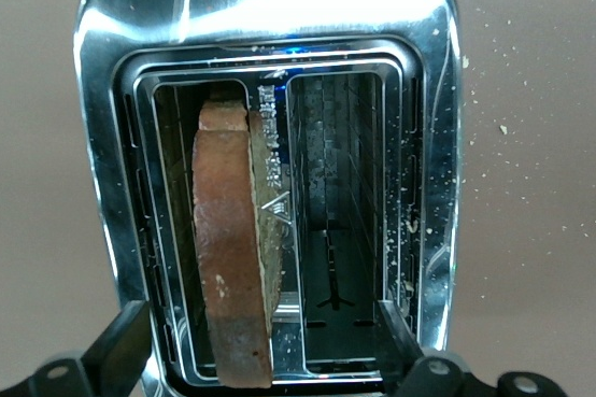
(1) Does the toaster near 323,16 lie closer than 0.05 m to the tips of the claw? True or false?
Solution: false
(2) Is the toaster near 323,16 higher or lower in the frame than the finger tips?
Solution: higher
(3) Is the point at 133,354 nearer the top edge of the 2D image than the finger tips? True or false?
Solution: false
